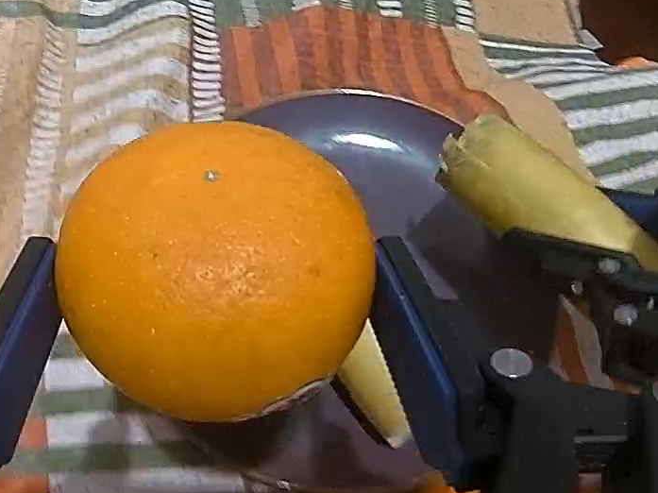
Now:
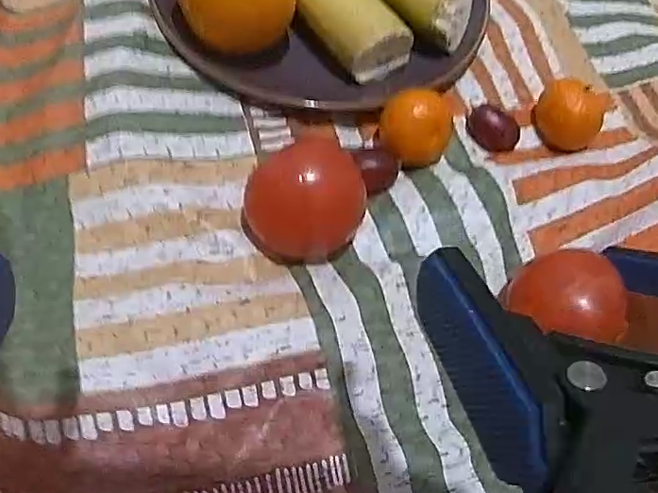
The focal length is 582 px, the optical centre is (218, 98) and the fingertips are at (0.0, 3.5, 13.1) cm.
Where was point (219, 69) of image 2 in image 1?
[215, 444]
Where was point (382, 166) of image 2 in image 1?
out of view
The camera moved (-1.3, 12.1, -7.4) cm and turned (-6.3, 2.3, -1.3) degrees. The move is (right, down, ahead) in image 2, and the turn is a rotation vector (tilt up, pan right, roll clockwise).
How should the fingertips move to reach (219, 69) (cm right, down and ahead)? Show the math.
Same point in image 1: (215, 444)
Lens distortion: too large to triangulate
Estimated depth ≈ 27.6 cm
Right of the camera = (x − centre x) × depth ÷ focal length = (219 − 218) × 27.6 ÷ 582 = 0.0 cm
Down from the camera = (y − centre y) × depth ÷ focal length = (69 − 98) × 27.6 ÷ 582 = -1.4 cm
Offset = (right, down, depth) − fingertips = (0.0, -1.4, 27.6) − (0.0, 3.5, 13.1) = (0.0, -4.9, 14.5) cm
If I closed now, would that point be between the fingertips? no
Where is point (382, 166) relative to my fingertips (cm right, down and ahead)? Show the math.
Same point in image 1: out of view, so can't triangulate
Estimated depth ≈ 24.0 cm
Right of the camera ≈ 7.0 cm
Down from the camera ≈ 2.9 cm
Offset = (right, down, depth) − fingertips = (7.0, 2.9, 24.0) − (0.0, 3.5, 13.1) = (7.0, -0.6, 10.9) cm
If I closed now, would that point be between the fingertips? no
